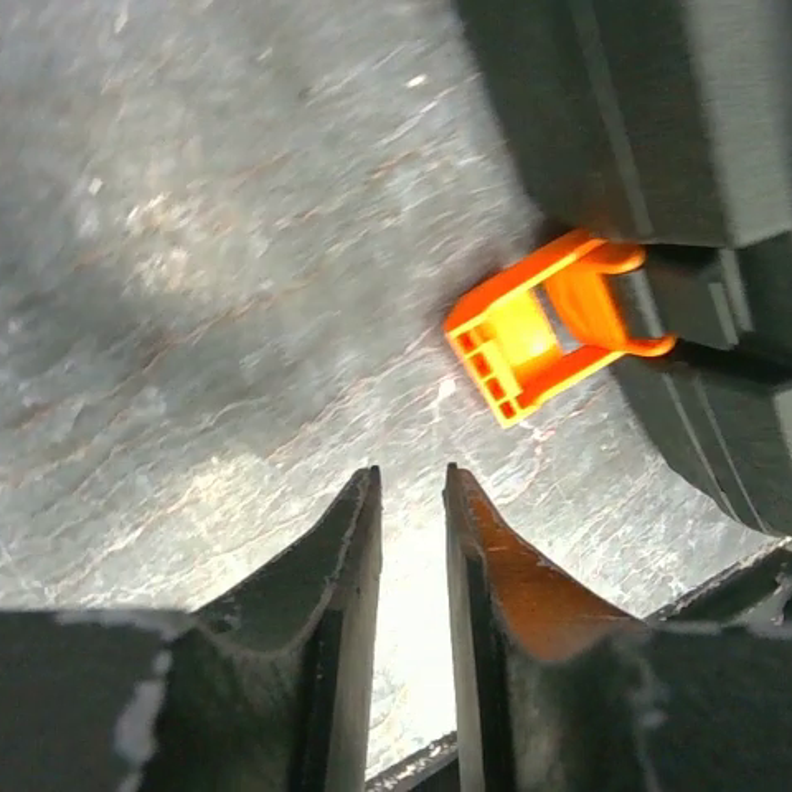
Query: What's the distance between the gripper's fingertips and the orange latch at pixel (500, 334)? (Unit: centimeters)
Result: About 5.4 centimeters.
